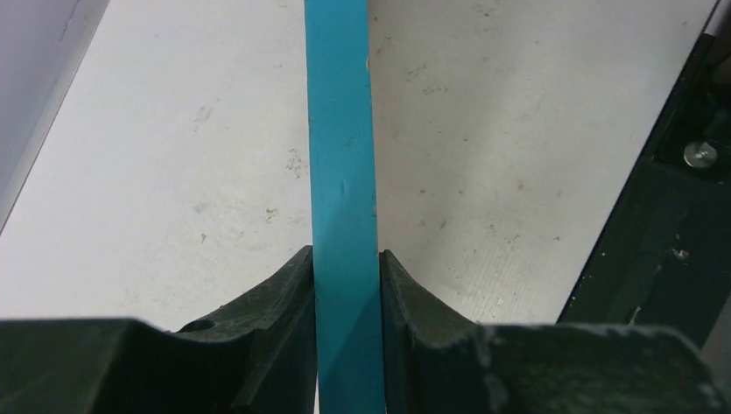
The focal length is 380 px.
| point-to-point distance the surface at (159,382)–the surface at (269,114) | 471 mm |
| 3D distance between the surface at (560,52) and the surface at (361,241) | 430 mm |
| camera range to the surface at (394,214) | 440 mm |
